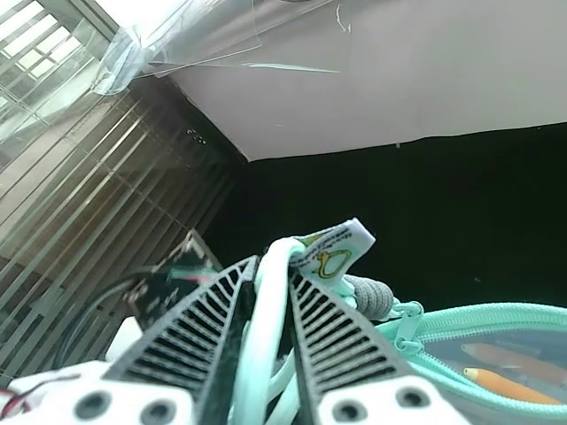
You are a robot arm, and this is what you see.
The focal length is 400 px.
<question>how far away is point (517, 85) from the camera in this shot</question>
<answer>43.3 centimeters</answer>
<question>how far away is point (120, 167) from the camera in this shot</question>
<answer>66.2 centimeters</answer>
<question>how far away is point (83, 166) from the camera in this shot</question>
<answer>62.3 centimeters</answer>
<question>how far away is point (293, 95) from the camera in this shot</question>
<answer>58.8 centimeters</answer>
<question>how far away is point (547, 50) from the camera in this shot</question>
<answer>38.7 centimeters</answer>
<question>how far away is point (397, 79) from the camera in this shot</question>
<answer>48.8 centimeters</answer>
